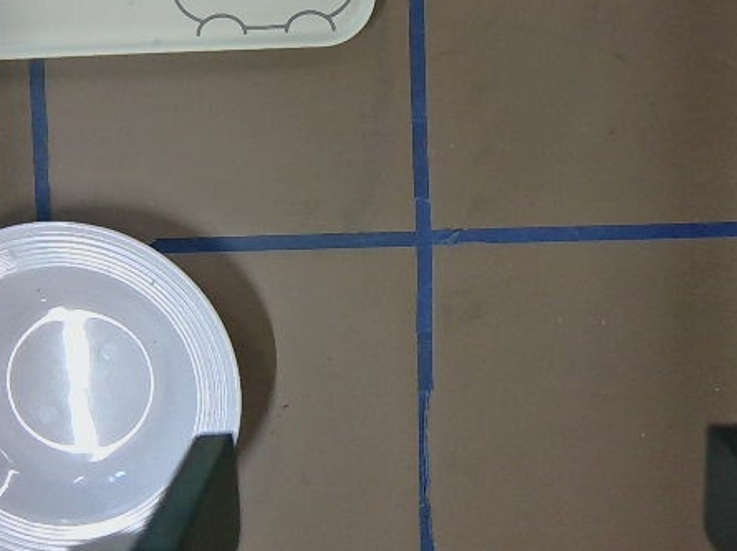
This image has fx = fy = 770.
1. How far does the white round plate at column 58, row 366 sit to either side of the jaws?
left 0.243m
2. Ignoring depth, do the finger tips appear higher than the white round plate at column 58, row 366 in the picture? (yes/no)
no
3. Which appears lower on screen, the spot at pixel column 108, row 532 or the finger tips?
the spot at pixel column 108, row 532
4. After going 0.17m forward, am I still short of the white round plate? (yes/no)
yes
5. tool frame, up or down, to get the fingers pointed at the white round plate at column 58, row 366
down
